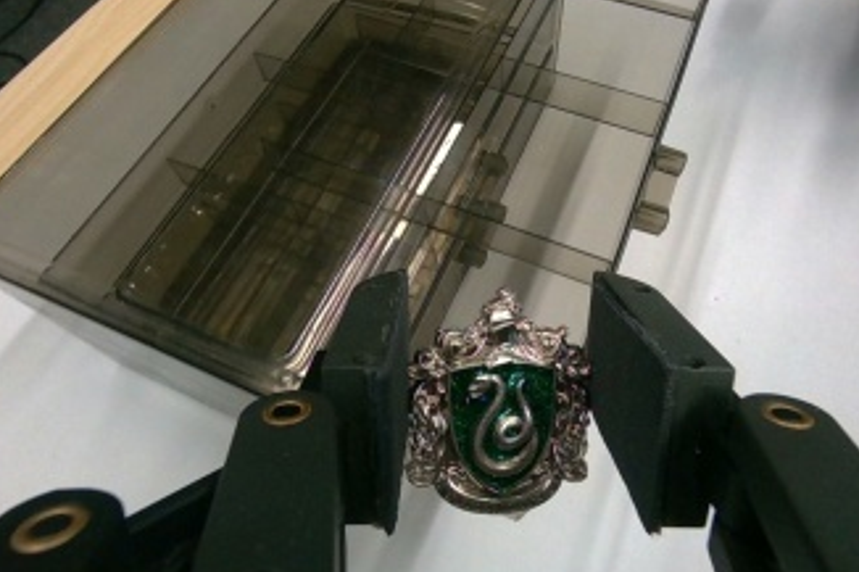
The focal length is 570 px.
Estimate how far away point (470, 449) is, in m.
0.085
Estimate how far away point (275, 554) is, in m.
0.049
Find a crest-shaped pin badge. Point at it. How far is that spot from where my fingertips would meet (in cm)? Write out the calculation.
Where the fingertips would meet: at (499, 320), depth ≈ 11.4 cm
Crest-shaped pin badge: at (501, 372), depth ≈ 8.5 cm
Ahead = object depth − fingertip depth = 8.5 − 11.4 = -2.9 cm
Right of the fingertips ≈ -0.2 cm
Down from the fingertips ≈ 0.6 cm
Total distance = √(ahead² + right² + down²) = √((-2.9)² + (-0.2)² + 0.6²) = 3.0 cm
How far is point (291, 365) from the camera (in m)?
0.147
